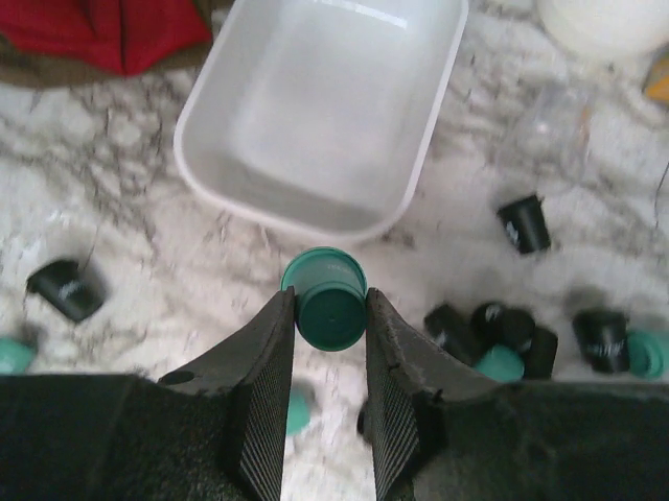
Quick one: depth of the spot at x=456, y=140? 35.0 centimeters
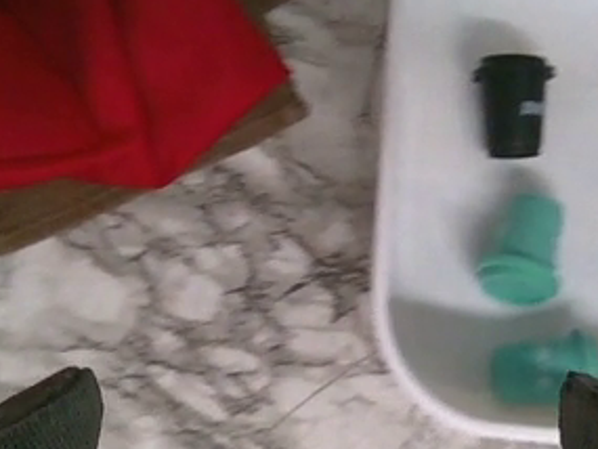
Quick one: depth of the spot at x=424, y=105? 38.4 centimeters
